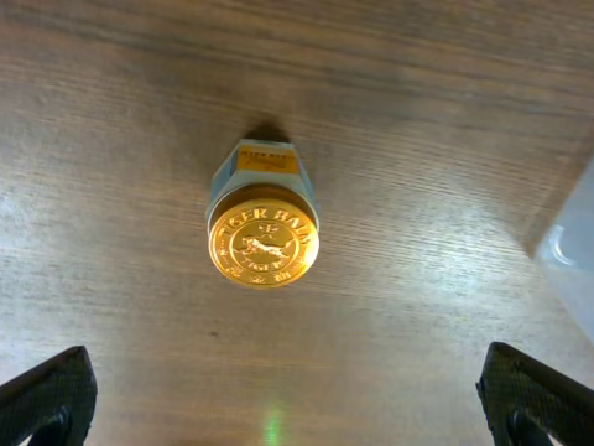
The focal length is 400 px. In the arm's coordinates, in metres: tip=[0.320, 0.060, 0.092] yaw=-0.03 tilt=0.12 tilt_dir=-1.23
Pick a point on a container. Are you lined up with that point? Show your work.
Container: at (261, 212)
Spot straight below the gripper: (283, 242)
Gap right in the picture: about -0.007 m
Gap up in the picture: about 0.011 m
Picture right, in the arm's axes = (cos(yaw), sin(yaw)) = (cos(-0.03), sin(-0.03)) = (1.000, -0.030)
Picture up, in the arm's axes = (-sin(yaw), cos(yaw)) = (0.030, 1.000)
Move = gap right * picture right + gap up * picture up = -0.007 * (1.000, -0.030) + 0.011 * (0.030, 1.000) = (-0.007, 0.011) m
Target = tip + move = (0.320, 0.060) + (-0.007, 0.011) = (0.313, 0.071) m
Distance to move = sqrt((-0.007)^2 + 0.011^2) = 0.013 m
Lined up (within 0.02 m)? 0.013 < 0.02, so yes
